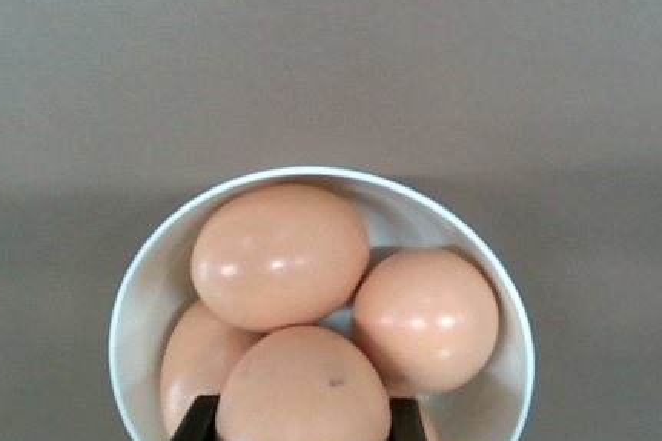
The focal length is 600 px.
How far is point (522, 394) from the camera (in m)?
0.177
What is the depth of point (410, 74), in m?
0.188
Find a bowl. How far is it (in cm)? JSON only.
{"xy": [483, 415], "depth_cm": 18.8}
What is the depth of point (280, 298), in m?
0.163
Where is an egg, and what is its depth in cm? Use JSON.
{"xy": [280, 254], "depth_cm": 16.1}
